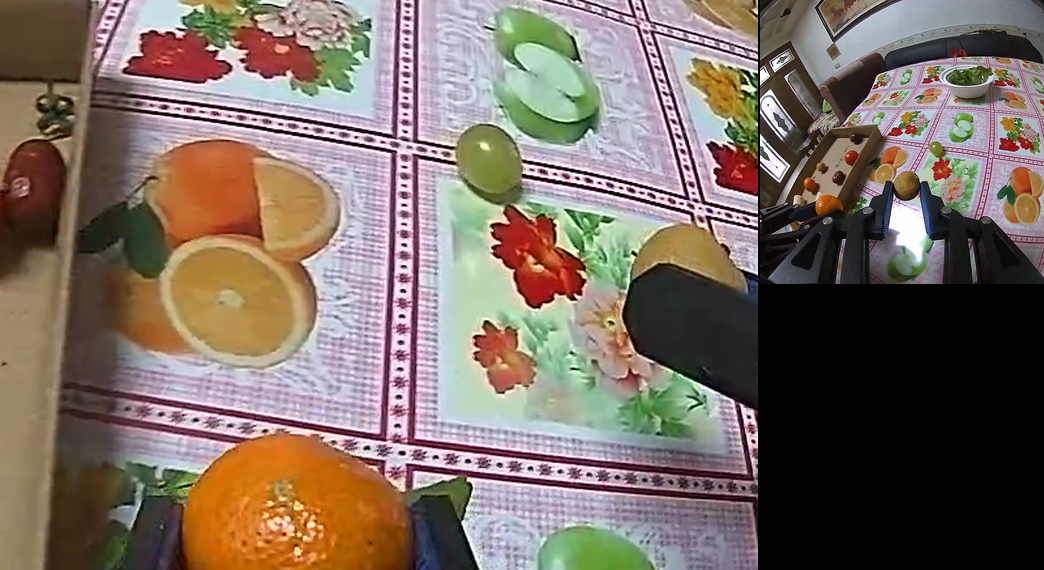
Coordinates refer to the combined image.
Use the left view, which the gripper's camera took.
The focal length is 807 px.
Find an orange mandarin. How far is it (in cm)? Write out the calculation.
Position in the image: (295, 564)
Opposite edges: (181, 544), (412, 544)
Size in the image = 412 − 181 = 231 px
Actual size ≈ 3.2 cm
Distance from the camera = focal length × actual size / size in the image = 807 × 3.2 / 231 = 11.2 cm
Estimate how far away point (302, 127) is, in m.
0.29
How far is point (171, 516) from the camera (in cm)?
11.3
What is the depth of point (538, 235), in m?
0.27
